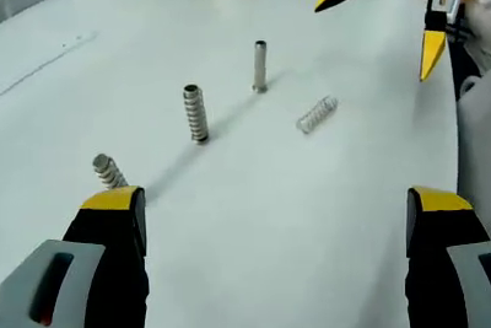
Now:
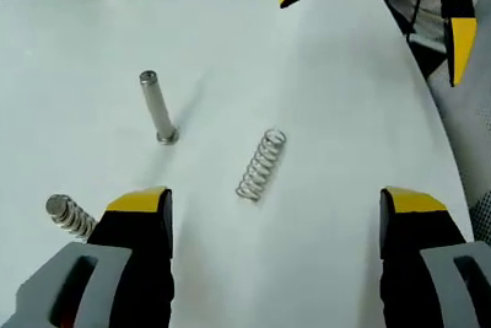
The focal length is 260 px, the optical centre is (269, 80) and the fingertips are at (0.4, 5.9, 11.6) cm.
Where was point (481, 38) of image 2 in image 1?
out of view
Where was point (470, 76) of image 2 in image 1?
[488, 96]
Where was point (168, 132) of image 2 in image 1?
[262, 85]
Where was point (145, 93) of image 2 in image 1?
[256, 55]
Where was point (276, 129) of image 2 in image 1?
[332, 97]
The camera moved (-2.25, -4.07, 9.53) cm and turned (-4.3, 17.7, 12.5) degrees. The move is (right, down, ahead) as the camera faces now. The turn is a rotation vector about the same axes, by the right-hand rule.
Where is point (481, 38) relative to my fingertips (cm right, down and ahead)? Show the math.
Same point in image 1: out of view, so can't triangulate
Depth ≈ 19.4 cm
Right of the camera ≈ 21.3 cm
Down from the camera ≈ -4.1 cm
Offset = (right, down, depth) - fingertips = (21.3, -4.1, 19.4) - (0.4, 5.9, 11.6) = (20.9, -10.0, 7.8) cm
Between the fingers? no
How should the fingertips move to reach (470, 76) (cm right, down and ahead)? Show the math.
Same point in image 1: (488, 96)
Lens distortion: too large to triangulate
Depth ≈ 19.7 cm
Right of the camera ≈ 19.6 cm
Down from the camera ≈ -0.3 cm
Offset = (right, down, depth) - fingertips = (19.6, -0.3, 19.7) - (0.4, 5.9, 11.6) = (19.2, -6.2, 8.1) cm
Between the fingers? no
